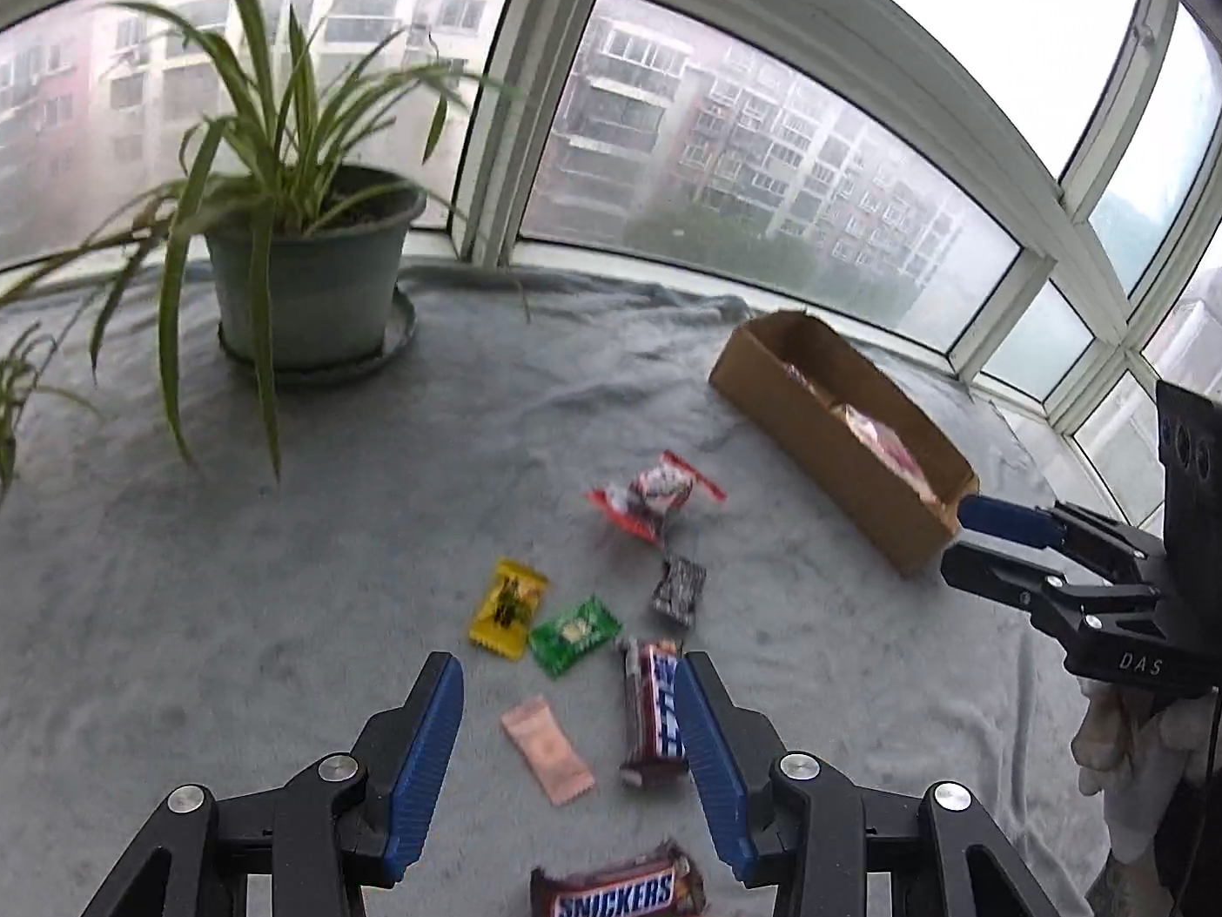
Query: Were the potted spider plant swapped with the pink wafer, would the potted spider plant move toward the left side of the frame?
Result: No.
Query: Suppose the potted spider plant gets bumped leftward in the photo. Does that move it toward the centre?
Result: No.
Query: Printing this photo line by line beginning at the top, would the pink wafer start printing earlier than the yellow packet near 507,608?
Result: No.
